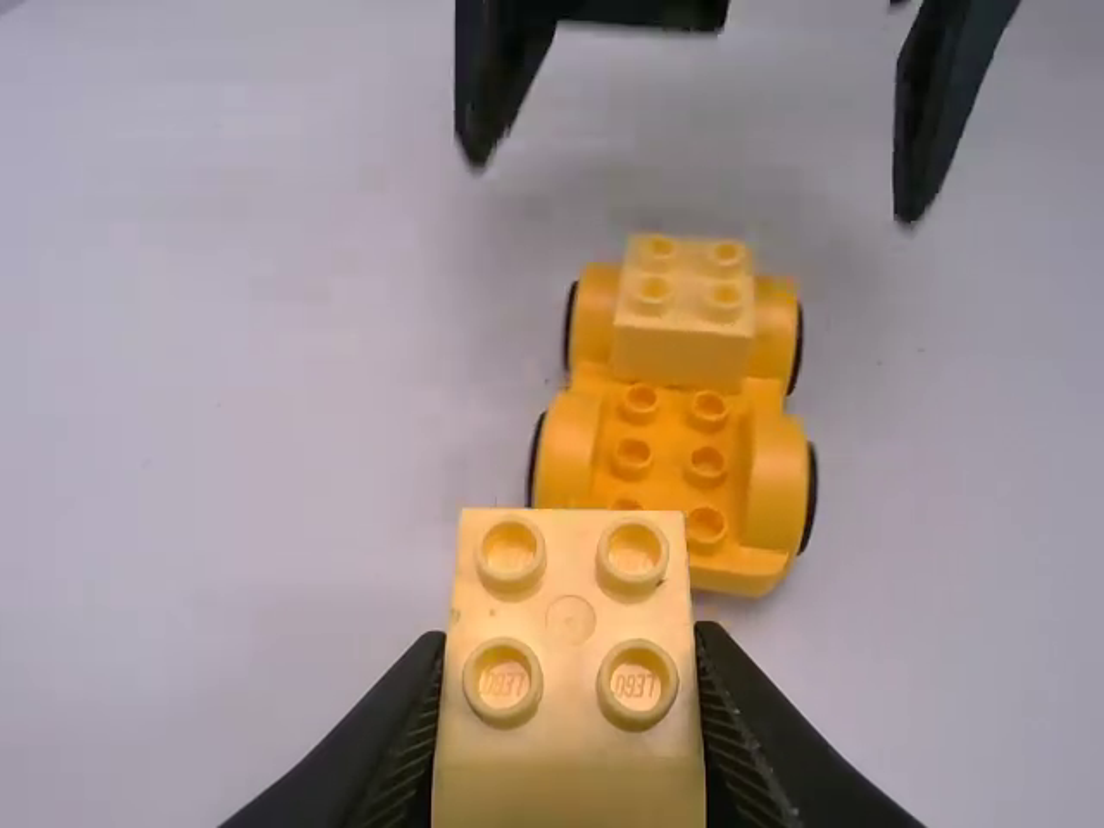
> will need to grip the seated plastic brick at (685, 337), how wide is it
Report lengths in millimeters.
32mm.
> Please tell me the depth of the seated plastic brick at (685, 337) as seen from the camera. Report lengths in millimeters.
152mm.
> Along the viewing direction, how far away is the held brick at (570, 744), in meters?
0.079m.
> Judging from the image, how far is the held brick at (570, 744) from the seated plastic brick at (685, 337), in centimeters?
9.6cm.
